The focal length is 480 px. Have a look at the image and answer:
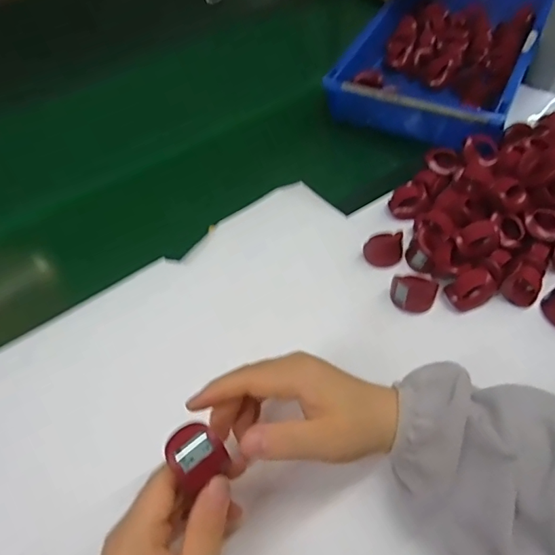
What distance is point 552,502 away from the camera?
28.5 cm

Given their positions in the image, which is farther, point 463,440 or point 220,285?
point 220,285

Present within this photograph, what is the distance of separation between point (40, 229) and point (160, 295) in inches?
43.03

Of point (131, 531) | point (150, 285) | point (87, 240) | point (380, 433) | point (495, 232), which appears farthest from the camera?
point (87, 240)

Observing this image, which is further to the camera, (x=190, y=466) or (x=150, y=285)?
(x=150, y=285)

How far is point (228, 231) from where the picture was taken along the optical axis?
0.500 metres

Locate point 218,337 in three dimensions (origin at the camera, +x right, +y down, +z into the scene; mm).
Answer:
(-59, 60, 499)

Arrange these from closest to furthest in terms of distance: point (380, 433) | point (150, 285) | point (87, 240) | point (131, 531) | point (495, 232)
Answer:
point (131, 531) → point (380, 433) → point (495, 232) → point (150, 285) → point (87, 240)

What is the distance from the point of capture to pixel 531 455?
290mm

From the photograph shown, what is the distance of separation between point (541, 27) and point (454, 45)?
106 mm

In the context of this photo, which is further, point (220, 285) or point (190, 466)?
point (220, 285)

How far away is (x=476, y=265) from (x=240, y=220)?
23.5 cm

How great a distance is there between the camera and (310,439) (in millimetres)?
290

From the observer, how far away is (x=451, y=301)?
0.421 metres

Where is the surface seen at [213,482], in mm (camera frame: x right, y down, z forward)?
(-37, 120, 296)

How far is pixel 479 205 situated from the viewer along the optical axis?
462 mm

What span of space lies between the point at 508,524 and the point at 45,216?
139.3 cm

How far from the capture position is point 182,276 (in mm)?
485

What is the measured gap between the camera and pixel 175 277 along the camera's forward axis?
482 mm

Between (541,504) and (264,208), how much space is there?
348mm

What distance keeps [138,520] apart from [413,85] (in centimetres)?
54.1

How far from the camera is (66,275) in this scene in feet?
4.870

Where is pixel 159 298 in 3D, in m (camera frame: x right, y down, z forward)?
(-0.113, 0.020, 0.478)
